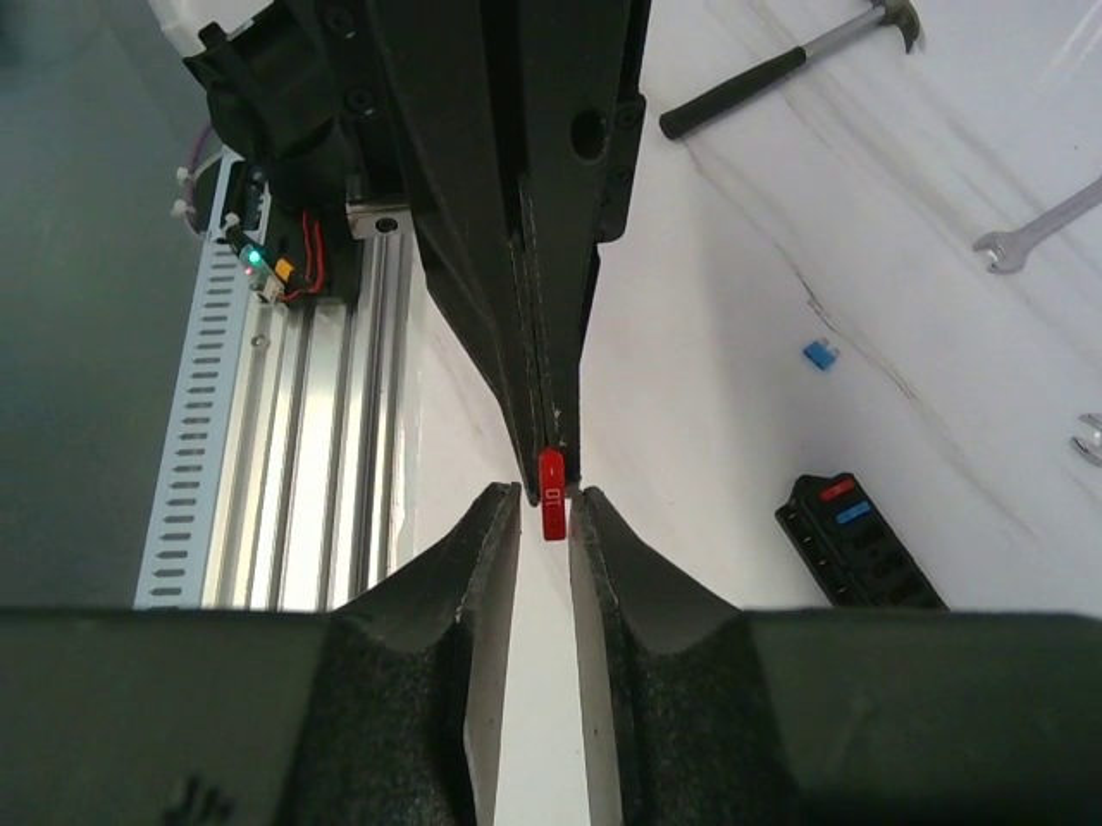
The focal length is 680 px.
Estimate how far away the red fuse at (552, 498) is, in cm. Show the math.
Real size ≈ 2.0 cm
Endpoints: (552, 448), (552, 541)
Size in pixels = 541 - 448 = 93 px
Distance = focal length * real size / size in pixels = 680 * 2.0 / 93 = 14.6 cm
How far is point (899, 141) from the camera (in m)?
0.511
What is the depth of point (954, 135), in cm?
51.1
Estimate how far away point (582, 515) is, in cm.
12.2
